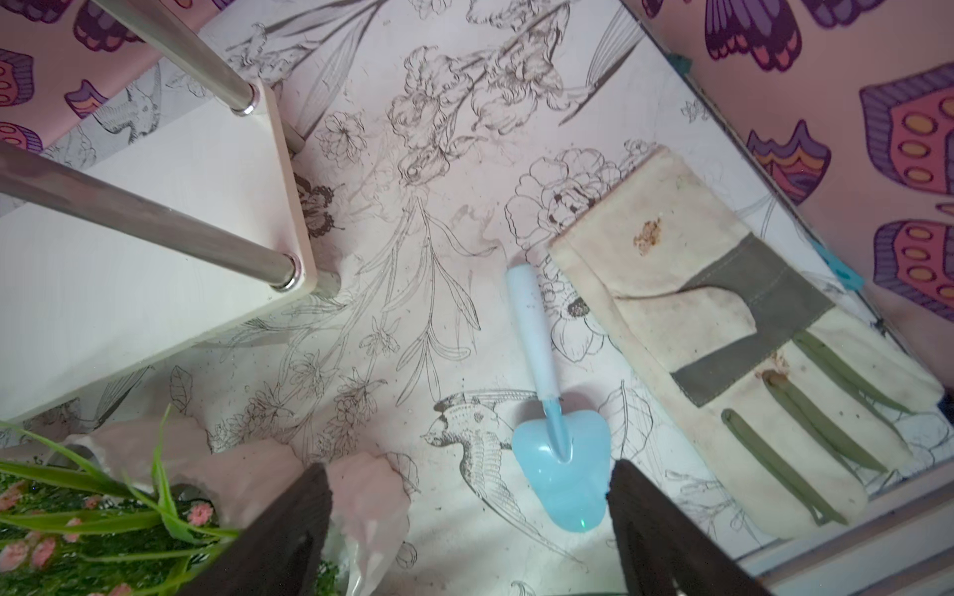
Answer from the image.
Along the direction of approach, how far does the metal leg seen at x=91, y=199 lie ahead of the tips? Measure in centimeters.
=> 8 centimeters.
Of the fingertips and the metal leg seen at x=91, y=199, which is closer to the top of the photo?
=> The metal leg seen at x=91, y=199.
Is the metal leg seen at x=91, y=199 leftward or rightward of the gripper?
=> Left.
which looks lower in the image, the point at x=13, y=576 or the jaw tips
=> The point at x=13, y=576.
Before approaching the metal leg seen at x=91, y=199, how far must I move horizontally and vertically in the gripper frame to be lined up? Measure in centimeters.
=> 17 centimeters left, 6 centimeters up.
